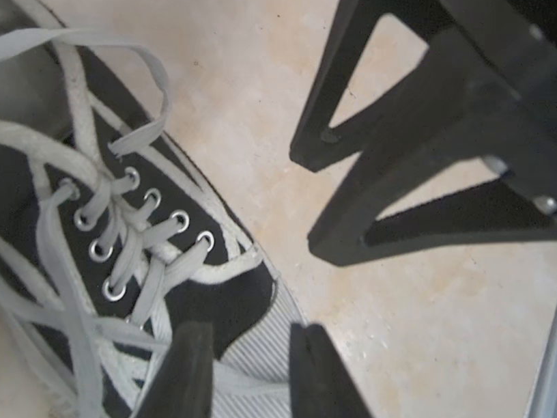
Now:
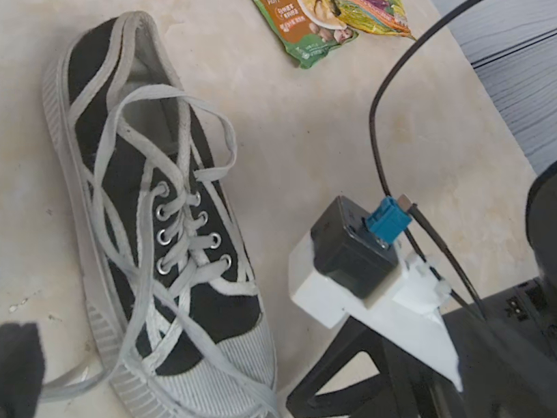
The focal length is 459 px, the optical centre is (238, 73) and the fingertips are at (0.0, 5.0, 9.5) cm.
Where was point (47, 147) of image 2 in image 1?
out of view
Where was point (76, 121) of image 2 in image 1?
out of view
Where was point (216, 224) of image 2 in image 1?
[175, 198]
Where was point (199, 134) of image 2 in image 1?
[109, 84]
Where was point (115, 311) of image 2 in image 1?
[61, 376]
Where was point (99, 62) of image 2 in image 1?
out of view
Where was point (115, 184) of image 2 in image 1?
out of view
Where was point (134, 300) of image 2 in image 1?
[73, 362]
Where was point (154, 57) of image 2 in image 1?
out of view
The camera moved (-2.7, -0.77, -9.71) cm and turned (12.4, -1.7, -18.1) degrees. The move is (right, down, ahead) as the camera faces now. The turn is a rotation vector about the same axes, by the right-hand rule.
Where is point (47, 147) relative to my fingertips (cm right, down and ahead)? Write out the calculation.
Match in image 1: out of view, so can't triangulate
Estimated depth ~ 28.8 cm
Right of the camera ~ -12.0 cm
Down from the camera ~ 4.3 cm
Offset = (right, down, depth) - fingertips = (-12.0, 4.3, 28.8) - (0.0, 5.0, 9.5) = (-12.0, -0.7, 19.3) cm
Between the fingers? no
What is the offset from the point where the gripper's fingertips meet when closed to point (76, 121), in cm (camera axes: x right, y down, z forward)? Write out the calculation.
Match in image 1: out of view, so can't triangulate
Estimated depth ~ 26.2 cm
Right of the camera = (x - centre x) * depth / focal length = (76 - 238) * 26.2 / 459 = -9.2 cm
Down from the camera = (y - centre y) * depth / focal length = (121 - 73) * 26.2 / 459 = 2.7 cm
Offset = (right, down, depth) - fingertips = (-9.2, 2.7, 26.2) - (0.0, 5.0, 9.5) = (-9.2, -2.3, 16.7) cm
Between the fingers? no
